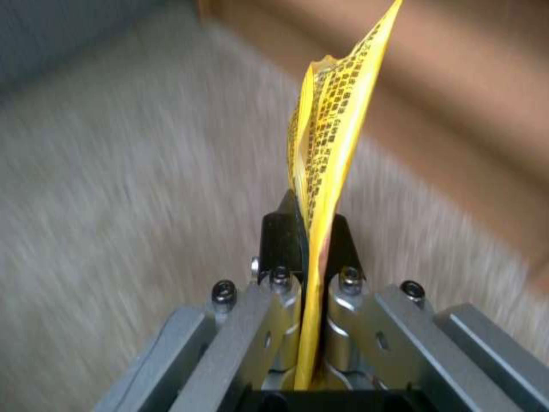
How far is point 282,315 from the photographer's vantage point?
0.09 metres

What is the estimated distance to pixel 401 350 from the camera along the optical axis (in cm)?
6.9

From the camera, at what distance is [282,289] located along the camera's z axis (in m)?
0.09

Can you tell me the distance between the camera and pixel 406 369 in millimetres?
68

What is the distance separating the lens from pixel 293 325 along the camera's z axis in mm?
91

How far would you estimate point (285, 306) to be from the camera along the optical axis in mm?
87

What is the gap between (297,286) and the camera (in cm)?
9.2

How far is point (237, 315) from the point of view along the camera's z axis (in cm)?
7.5
